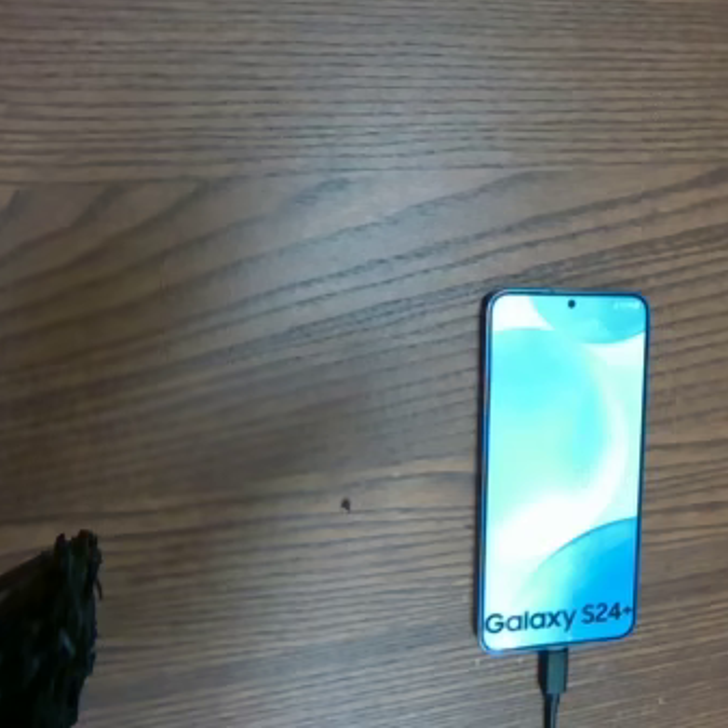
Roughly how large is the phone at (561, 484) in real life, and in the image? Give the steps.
Actual span ≈ 15.7 cm
Endpoints: (557, 646), (567, 292)
Span in the image = √((567 − 557)² + (646 − 292)²) = 354 px
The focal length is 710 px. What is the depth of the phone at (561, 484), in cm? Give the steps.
Distance from the camera = focal length × actual span ÷ span in the image = 710 × 15.7 ÷ 354 = 31.5 cm
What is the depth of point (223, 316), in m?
0.274
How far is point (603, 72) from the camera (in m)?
0.306
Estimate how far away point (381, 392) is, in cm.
29.2
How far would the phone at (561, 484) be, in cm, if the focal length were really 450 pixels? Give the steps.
Distance from the camera = focal length × actual span ÷ span in the image = 450 × 15.7 ÷ 354 = 20.0 cm
